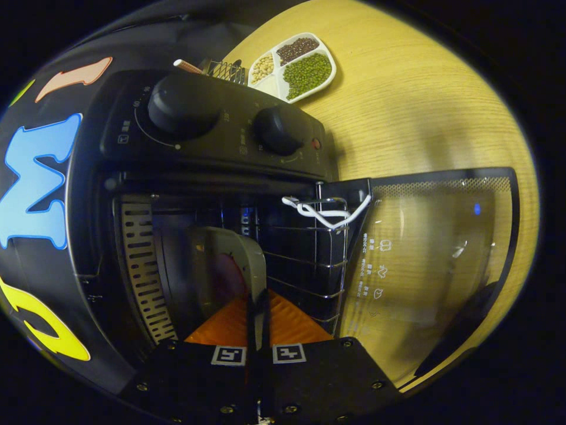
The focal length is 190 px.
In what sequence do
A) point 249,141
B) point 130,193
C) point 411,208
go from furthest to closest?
point 411,208 > point 249,141 > point 130,193

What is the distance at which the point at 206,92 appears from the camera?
6.3cm

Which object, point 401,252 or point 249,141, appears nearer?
point 249,141

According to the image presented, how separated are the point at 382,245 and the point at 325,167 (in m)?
0.086

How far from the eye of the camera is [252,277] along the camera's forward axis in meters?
0.132

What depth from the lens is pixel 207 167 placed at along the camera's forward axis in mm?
82

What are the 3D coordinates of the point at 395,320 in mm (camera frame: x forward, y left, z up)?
(122, -107, -107)

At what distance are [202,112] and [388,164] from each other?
5.71 inches

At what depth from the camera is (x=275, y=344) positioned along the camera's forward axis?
70 millimetres

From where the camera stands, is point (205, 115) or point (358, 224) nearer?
point (205, 115)

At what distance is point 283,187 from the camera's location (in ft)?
0.400

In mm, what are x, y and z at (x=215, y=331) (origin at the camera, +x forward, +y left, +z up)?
(80, 34, -75)

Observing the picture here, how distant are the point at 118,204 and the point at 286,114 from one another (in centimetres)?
11.0

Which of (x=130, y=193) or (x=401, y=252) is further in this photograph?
(x=401, y=252)

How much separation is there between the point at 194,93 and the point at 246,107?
0.043m

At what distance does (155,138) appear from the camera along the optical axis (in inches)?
2.34

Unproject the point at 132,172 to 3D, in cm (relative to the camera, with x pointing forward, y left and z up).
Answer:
(5.8, 6.1, 2.0)

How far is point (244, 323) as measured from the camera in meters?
0.093

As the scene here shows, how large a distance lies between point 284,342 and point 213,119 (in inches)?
4.87

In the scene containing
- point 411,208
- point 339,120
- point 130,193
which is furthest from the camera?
point 339,120

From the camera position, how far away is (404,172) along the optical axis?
13.0 centimetres

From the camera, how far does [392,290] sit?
128 mm

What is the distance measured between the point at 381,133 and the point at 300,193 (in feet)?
0.327
